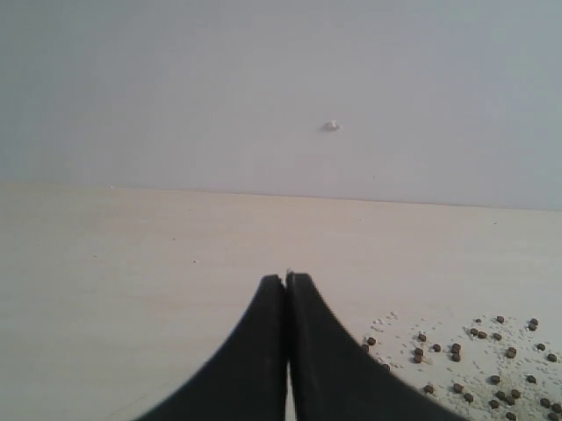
Q: Report the depth value at the spot at pixel (x=160, y=393). [mm] Roughly is fine. Digits only.
A: 346
Q: farther from camera: the spot at pixel (x=392, y=60) or the spot at pixel (x=522, y=188)?
A: spot at pixel (x=522, y=188)
Q: Verify: the spot at pixel (x=28, y=319) has smaller depth from the camera than the spot at pixel (x=311, y=275). Answer yes or no.
A: yes
Q: Identify whichever of the spot at pixel (x=260, y=347) and the spot at pixel (x=560, y=262) lies farther from the camera.
A: spot at pixel (x=560, y=262)
Q: What's the as-the-crow-flies distance from the spot at pixel (x=28, y=319) to the spot at pixel (x=311, y=275) (mm)? Roughly is fine. Digits only.
A: 292
